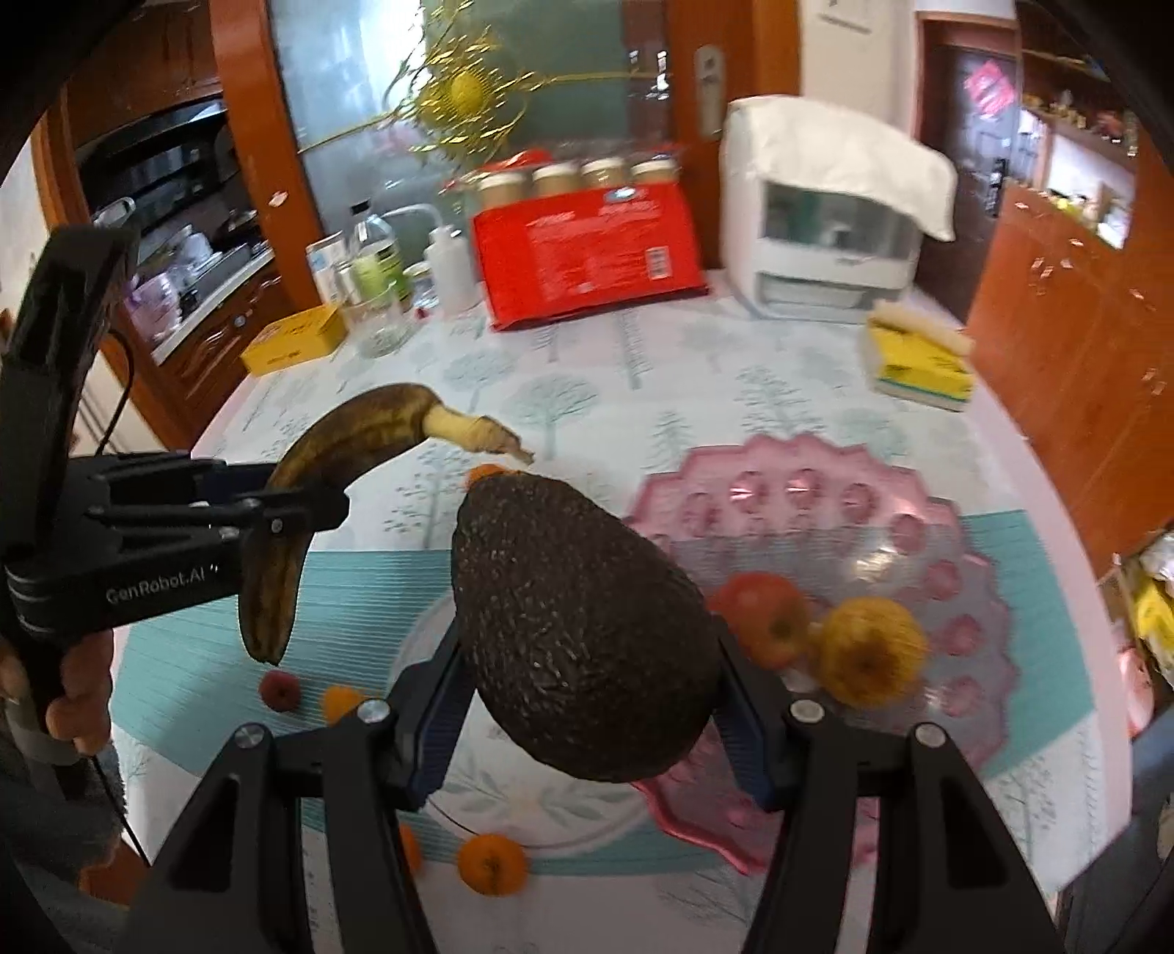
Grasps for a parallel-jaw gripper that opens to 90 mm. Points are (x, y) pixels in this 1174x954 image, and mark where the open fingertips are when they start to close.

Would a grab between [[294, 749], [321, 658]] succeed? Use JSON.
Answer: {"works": false, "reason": "slips"}

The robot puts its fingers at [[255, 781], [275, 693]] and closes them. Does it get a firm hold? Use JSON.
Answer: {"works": false, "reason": "finger_hits_object"}

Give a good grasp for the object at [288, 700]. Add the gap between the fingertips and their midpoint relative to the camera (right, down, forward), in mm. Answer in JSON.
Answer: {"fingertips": [[274, 732], [300, 657]], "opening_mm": 65, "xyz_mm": [-224, 140, 256]}

